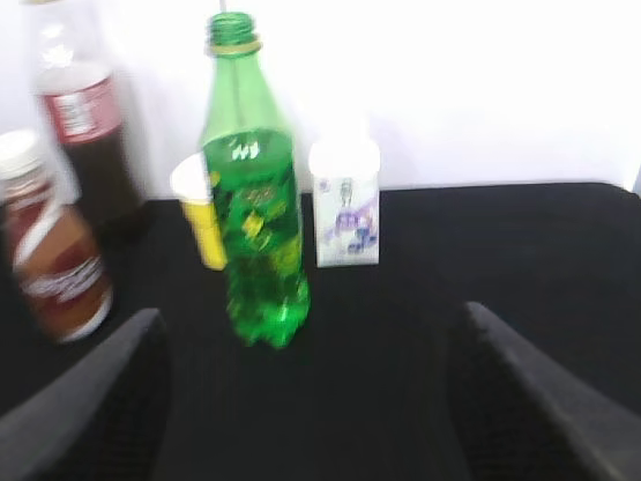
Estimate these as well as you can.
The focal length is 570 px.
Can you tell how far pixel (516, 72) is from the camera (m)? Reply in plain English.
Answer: Around 0.516 metres.
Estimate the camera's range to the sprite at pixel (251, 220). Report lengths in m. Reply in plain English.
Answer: About 0.342 metres from the camera.
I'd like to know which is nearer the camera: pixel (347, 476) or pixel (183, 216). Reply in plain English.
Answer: Going with pixel (347, 476).
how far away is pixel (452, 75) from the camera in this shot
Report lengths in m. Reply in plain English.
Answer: Pixel (452, 75) sits about 0.520 metres away.
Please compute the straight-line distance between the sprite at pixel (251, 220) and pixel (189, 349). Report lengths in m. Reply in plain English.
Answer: About 0.133 metres apart.
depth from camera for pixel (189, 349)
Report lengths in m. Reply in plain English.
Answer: I'd say 0.420 metres.
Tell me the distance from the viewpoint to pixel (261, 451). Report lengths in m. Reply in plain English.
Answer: That's 0.350 metres.
